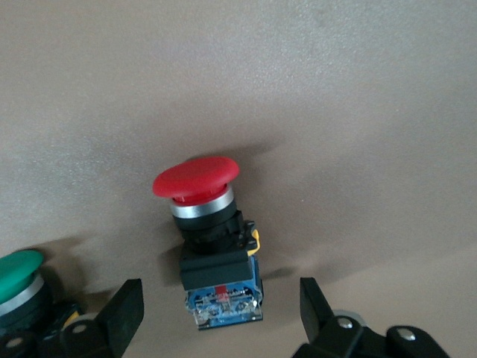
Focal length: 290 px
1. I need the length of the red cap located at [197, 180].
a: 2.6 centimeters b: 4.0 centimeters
b
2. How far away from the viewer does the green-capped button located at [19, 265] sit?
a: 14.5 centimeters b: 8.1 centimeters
a
